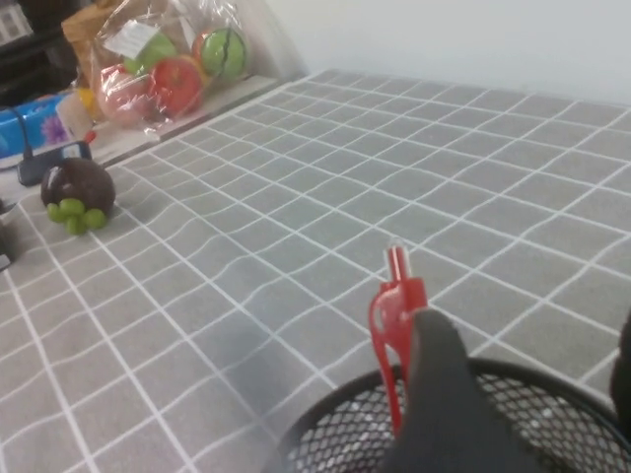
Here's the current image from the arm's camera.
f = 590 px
For my depth test, please say which of the surface at (249, 203) and the surface at (547, 201) is the farther object. Return JSON.
Answer: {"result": "surface at (249, 203)"}
For my depth test, please say which of the surface at (72, 388) and the surface at (583, 68) is the farther object. Return JSON.
Answer: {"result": "surface at (583, 68)"}
For my depth test, please say which of the surface at (111, 98) and the surface at (509, 260) is the farther object. Return JSON.
Answer: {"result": "surface at (111, 98)"}
i need the depth for the surface at (197, 388)
Measure in millimetres. Return JSON.
Answer: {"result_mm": 326}
